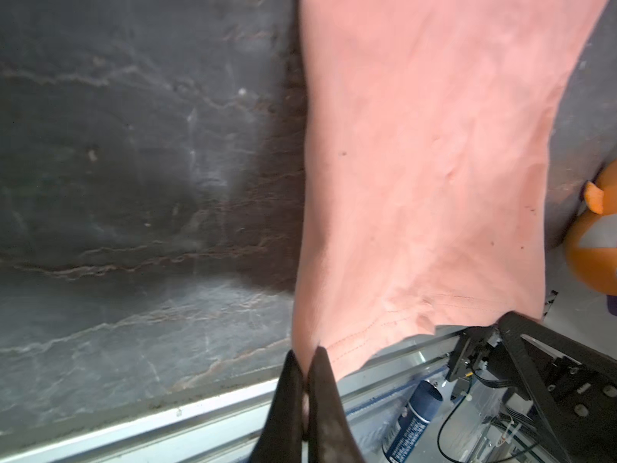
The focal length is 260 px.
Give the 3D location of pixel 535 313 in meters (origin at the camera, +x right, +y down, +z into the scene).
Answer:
(0.181, 0.060, 0.209)

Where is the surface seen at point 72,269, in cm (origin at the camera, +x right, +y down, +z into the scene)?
(-7.9, 1.2, 8.7)

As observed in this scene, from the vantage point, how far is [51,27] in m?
0.07

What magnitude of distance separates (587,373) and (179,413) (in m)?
0.26

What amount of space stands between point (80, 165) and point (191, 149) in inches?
1.27

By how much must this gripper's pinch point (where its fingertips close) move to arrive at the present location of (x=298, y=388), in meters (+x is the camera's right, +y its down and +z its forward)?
(-0.002, -0.006, -0.021)

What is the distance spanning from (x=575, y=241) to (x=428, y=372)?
1.027 ft

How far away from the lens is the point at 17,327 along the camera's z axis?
0.278 ft

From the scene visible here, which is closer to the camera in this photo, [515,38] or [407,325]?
[515,38]

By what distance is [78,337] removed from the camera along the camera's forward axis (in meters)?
0.10

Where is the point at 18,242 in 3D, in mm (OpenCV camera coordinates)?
(-87, 3, 77)

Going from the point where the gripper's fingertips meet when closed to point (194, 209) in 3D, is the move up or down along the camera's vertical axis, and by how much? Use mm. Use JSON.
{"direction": "up", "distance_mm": 56}

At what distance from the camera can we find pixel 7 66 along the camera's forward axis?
6.4cm

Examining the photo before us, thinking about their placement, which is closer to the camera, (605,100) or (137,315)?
(137,315)

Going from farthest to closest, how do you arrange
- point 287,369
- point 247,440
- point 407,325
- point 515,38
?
point 407,325 > point 247,440 > point 515,38 > point 287,369

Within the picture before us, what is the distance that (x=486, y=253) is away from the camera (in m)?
0.20

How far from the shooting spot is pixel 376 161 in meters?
0.12

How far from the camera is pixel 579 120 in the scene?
0.893ft

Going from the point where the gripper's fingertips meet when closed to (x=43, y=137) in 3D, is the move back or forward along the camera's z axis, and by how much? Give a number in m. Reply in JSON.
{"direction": "back", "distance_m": 0.024}

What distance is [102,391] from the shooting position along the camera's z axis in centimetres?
10.7

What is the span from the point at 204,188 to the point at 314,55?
0.210 ft

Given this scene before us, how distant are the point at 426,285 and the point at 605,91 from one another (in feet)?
1.05

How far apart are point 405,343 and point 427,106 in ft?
0.62

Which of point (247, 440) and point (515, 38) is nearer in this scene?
point (515, 38)

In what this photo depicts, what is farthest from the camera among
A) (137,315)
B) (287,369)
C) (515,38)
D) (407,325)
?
(407,325)

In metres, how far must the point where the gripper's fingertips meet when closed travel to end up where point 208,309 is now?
0.05

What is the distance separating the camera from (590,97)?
267mm
